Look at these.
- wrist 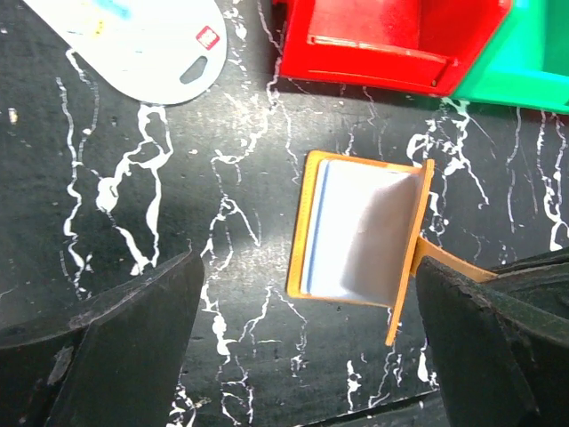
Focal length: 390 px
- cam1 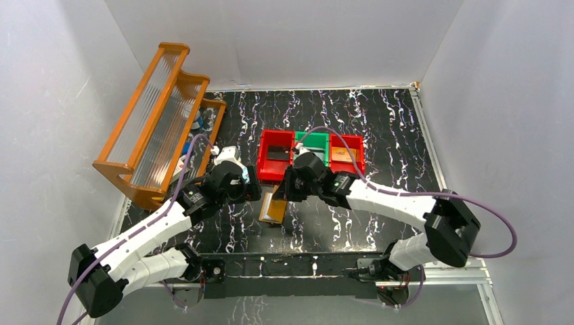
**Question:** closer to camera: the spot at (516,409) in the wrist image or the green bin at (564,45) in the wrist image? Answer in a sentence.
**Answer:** I'd say the spot at (516,409) in the wrist image.

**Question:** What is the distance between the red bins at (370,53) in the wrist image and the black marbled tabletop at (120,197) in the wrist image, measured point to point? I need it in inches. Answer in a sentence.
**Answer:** My estimate is 6.8 inches.

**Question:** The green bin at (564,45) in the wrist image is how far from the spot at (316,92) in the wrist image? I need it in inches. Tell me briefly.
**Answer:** Close to 8.2 inches.

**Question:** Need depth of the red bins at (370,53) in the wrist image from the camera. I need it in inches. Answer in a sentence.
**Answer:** The camera is 8.8 inches from the red bins at (370,53) in the wrist image.

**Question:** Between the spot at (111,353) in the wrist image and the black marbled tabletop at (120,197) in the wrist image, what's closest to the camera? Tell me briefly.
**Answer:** Going with the spot at (111,353) in the wrist image.

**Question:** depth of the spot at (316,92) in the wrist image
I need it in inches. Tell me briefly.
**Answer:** 10.4 inches or so.

